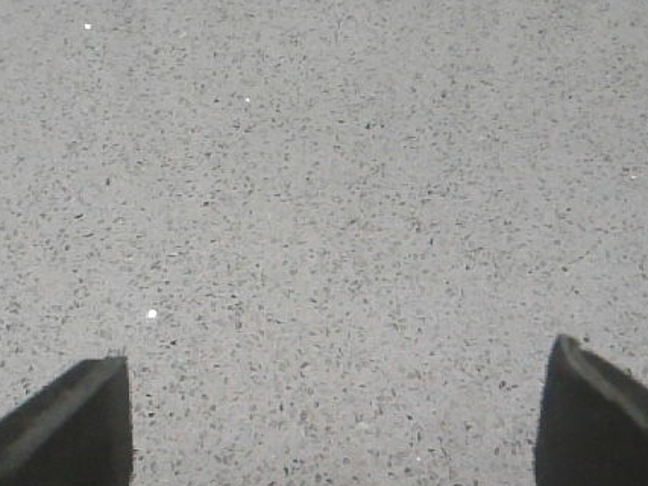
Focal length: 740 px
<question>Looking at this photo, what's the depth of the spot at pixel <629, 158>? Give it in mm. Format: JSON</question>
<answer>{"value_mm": 352}</answer>
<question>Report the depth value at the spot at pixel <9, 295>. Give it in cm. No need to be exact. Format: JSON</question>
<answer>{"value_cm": 31}</answer>
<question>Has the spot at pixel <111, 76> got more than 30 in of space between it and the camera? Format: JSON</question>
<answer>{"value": false}</answer>
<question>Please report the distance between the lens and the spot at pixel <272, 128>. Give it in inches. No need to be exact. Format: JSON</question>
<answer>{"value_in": 14}</answer>
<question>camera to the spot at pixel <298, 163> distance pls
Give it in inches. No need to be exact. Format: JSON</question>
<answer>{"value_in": 14}</answer>
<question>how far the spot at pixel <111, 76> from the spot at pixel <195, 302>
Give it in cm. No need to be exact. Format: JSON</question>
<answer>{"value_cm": 15}</answer>
